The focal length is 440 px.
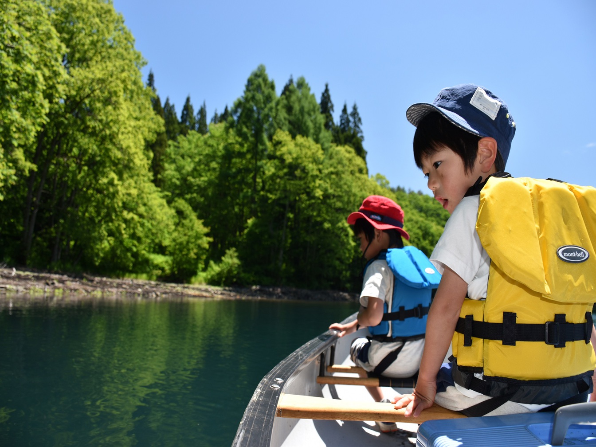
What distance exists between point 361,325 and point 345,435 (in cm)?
64

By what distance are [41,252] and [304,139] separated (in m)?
19.3

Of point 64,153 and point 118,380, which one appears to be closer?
point 118,380

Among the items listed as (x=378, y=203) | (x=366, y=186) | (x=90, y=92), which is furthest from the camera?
(x=366, y=186)

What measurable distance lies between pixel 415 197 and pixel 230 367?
52.1 meters

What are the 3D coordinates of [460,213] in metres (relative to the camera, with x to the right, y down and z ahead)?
(0.50, -0.03, 1.36)

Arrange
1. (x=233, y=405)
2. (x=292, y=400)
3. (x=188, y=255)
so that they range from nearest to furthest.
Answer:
(x=292, y=400)
(x=233, y=405)
(x=188, y=255)

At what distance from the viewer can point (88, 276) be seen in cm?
2183

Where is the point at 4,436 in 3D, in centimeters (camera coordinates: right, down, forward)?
(-270, 196, 406)

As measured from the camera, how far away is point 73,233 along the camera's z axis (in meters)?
22.1

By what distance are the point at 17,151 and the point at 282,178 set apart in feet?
63.9

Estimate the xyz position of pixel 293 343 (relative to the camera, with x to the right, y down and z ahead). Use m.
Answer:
(-0.11, 2.90, 10.73)

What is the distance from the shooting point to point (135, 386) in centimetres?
593

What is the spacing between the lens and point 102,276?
24078mm

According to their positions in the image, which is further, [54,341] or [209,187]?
[209,187]

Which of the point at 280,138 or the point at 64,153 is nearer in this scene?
the point at 64,153

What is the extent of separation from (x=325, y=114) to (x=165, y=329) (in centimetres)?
4973

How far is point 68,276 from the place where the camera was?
20.4 m

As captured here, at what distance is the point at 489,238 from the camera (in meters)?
1.18

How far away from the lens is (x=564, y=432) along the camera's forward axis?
3.54ft

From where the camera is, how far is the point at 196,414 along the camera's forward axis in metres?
5.04

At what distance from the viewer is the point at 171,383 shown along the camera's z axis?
6191 millimetres

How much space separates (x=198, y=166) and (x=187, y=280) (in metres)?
14.0
